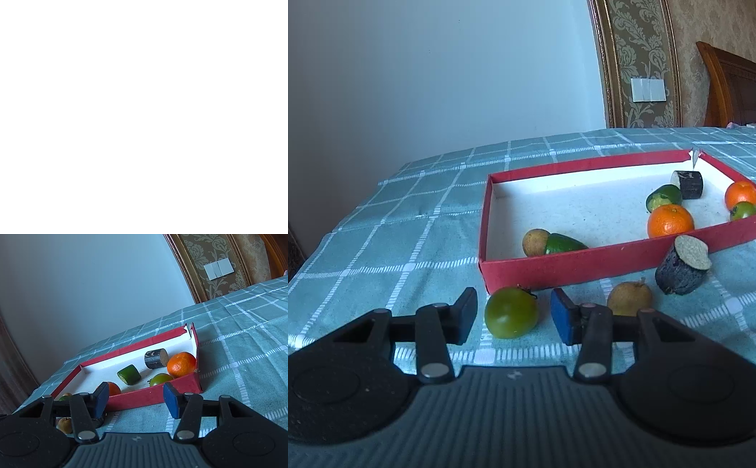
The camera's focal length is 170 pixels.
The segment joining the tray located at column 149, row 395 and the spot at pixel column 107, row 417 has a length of 0.080 meters.
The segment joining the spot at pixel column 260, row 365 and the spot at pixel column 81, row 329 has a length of 0.974 meters.
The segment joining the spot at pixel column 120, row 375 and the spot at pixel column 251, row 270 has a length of 1.059 meters.
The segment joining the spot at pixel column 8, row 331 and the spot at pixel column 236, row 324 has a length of 1.362 meters.
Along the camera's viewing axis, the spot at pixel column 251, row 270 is 0.825 meters out.
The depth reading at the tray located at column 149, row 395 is 0.217 meters.
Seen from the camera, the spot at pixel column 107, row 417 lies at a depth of 0.241 meters.
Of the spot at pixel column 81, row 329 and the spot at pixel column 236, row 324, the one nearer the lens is the spot at pixel column 236, row 324.
